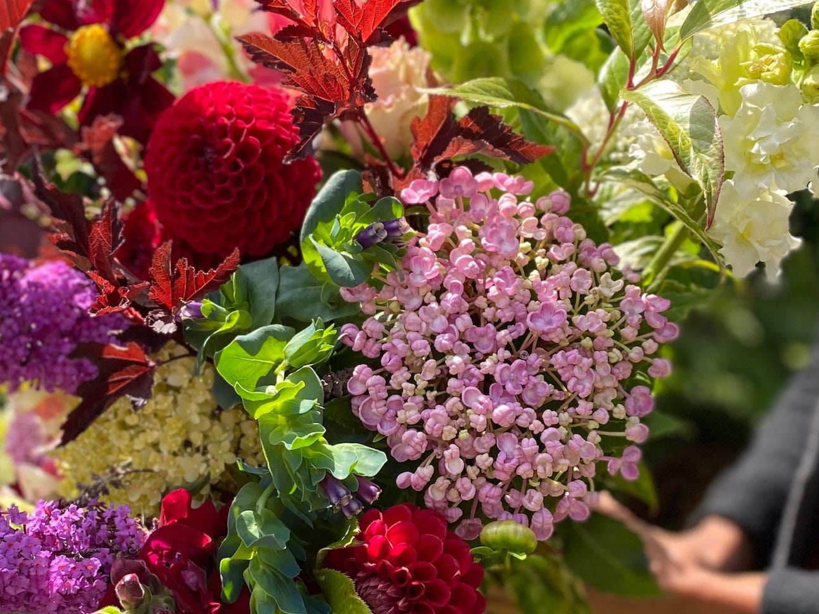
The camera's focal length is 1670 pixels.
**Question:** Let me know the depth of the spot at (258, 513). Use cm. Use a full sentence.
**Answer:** From where the picture was taken, the spot at (258, 513) is about 64.8 centimetres away.

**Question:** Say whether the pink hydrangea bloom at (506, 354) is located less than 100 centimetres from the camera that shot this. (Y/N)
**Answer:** Y

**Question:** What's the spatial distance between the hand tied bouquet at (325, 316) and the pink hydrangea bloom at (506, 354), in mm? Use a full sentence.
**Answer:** The real-world distance between the hand tied bouquet at (325, 316) and the pink hydrangea bloom at (506, 354) is approximately 74 millimetres.

